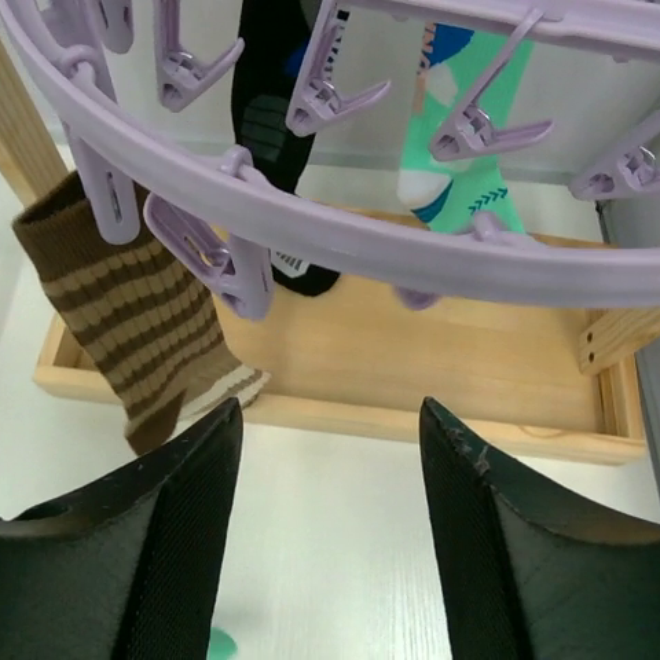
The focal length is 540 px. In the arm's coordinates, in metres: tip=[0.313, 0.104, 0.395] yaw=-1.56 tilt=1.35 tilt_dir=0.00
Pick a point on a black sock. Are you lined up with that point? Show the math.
Black sock: pixel (255, 92)
Spot straight below the gripper: (296, 548)
Error right in the picture ≈ -0.051 m
Error up in the picture ≈ 0.306 m
Picture right, in the arm's axes = (cos(yaw), sin(yaw)) = (cos(-1.56), sin(-1.56)) = (0.011, -1.000)
Picture up, in the arm's axes = (-sin(yaw), cos(yaw)) = (1.000, 0.011)
Move = error right × picture right + error up × picture up = -0.051 × (0.011, -1.000) + 0.306 × (1.000, 0.011) = (0.305, 0.054) m
New position = tip + move = (0.313, 0.104) + (0.305, 0.054) = (0.618, 0.158) m
Length of the move = √(0.305² + 0.054²) = 0.310 m
Lined up (within 0.02 m)? 0.310 ≥ 0.02, so no
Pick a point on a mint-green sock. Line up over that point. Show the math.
Mint-green sock: pixel (444, 193)
Spot straight below the gripper: (296, 548)
Error right in the picture ≈ 0.123 m
Error up in the picture ≈ 0.304 m
Picture right, in the arm's axes = (cos(yaw), sin(yaw)) = (cos(-1.56), sin(-1.56)) = (0.011, -1.000)
Picture up, in the arm's axes = (-sin(yaw), cos(yaw)) = (1.000, 0.011)
Move = error right × picture right + error up × picture up = 0.123 × (0.011, -1.000) + 0.304 × (1.000, 0.011) = (0.305, -0.120) m
New position = tip + move = (0.313, 0.104) + (0.305, -0.120) = (0.618, -0.016) m
Length of the move = √(0.305² + (-0.120)²) = 0.328 m
Lined up before moving (within 0.02 m)? 0.328 ≥ 0.02, so no
